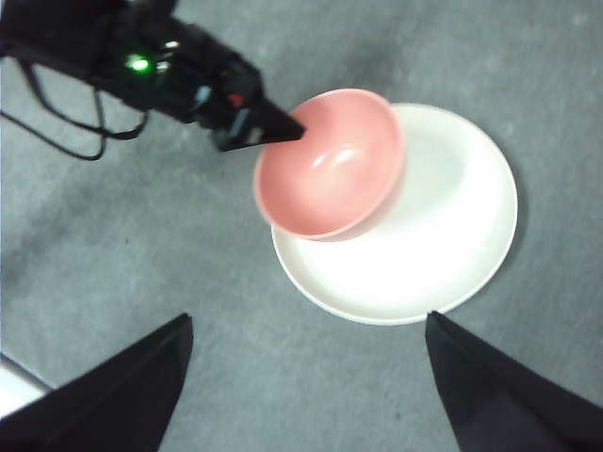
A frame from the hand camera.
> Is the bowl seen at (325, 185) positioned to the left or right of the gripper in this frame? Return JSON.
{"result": "right"}
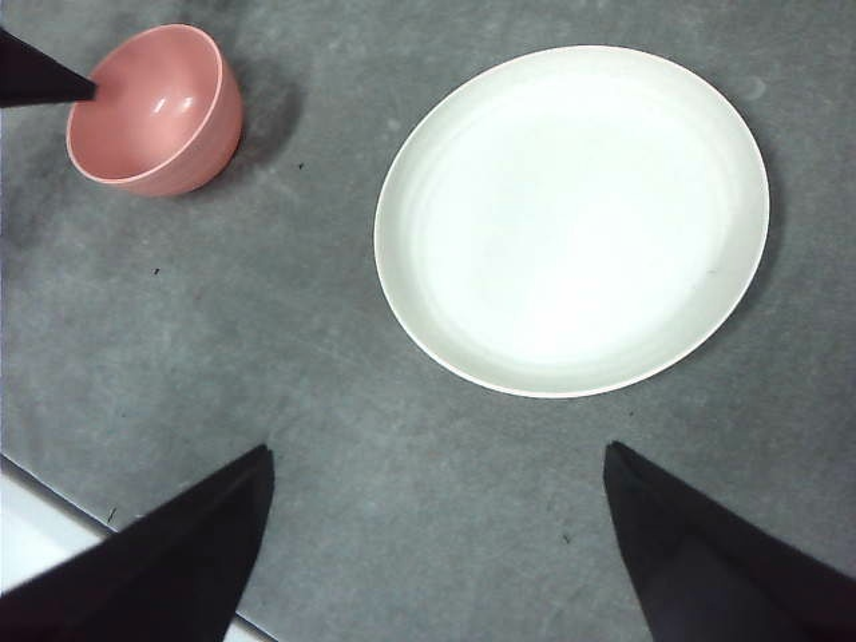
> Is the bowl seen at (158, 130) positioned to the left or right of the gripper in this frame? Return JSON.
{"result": "left"}
